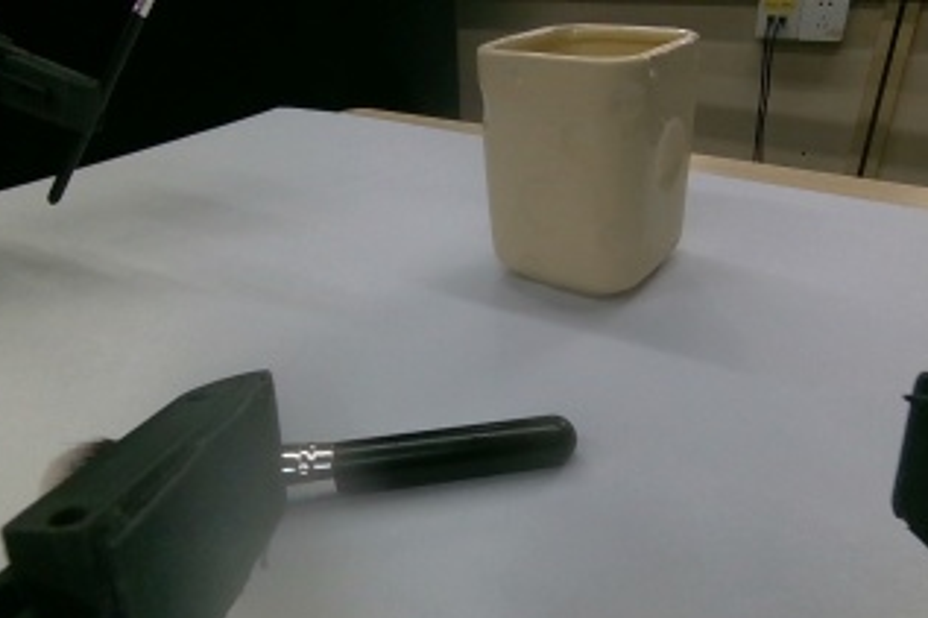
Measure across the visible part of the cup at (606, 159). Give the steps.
True size ≈ 9.3 cm
Edge pixels: (487, 159), (686, 159)
Size in pixels = 686 - 487 = 199 px
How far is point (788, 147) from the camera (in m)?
1.427
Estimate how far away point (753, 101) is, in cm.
140.5
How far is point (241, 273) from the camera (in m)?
0.349
